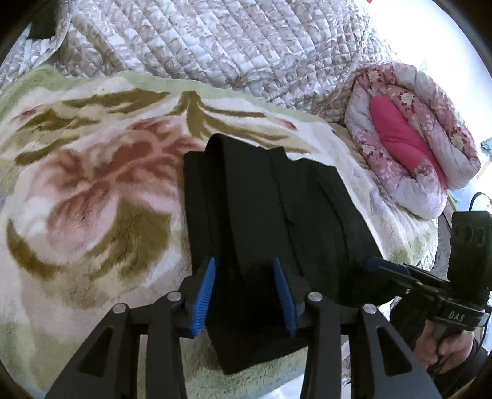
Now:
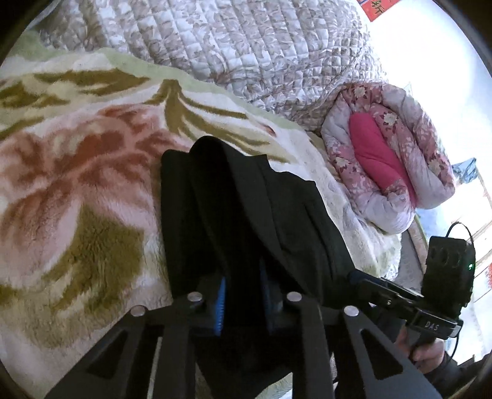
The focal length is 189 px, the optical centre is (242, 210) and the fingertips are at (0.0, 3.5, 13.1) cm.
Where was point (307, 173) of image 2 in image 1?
[331, 162]
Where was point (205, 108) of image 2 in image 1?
[224, 112]
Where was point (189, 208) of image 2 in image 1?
[208, 194]
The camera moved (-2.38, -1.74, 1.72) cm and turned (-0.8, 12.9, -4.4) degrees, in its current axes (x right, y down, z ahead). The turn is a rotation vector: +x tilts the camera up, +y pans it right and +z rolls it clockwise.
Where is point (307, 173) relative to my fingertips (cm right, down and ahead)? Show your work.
Same point in image 1: (331, 162)
Lens distortion: too large to triangulate
Depth ≈ 33.8 cm
Right of the camera ≈ 12.2 cm
Down from the camera ≈ -6.9 cm
Offset = (right, down, depth) - fingertips = (12.2, -6.9, 33.8) - (0.0, 3.5, 13.1) = (12.2, -10.4, 20.7) cm
If I closed now, would that point be between the fingertips? no
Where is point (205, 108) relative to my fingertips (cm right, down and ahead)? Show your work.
Same point in image 1: (224, 112)
Lens distortion: too large to triangulate
Depth ≈ 25.1 cm
Right of the camera ≈ -5.7 cm
Down from the camera ≈ -15.3 cm
Offset = (right, down, depth) - fingertips = (-5.7, -15.3, 25.1) - (0.0, 3.5, 13.1) = (-5.7, -18.8, 12.0) cm
If I closed now, would that point be between the fingertips? no
